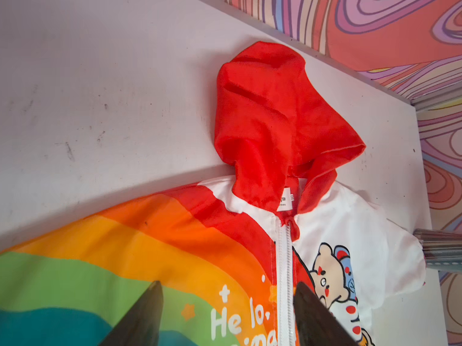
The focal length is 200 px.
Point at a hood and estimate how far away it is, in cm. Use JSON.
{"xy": [282, 135], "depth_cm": 23.8}
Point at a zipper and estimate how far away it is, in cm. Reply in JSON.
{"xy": [286, 317], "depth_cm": 27.5}
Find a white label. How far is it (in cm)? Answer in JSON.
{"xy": [286, 205], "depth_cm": 29.4}
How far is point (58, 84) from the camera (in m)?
0.186
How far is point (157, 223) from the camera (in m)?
0.202
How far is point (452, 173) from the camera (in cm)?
55.7
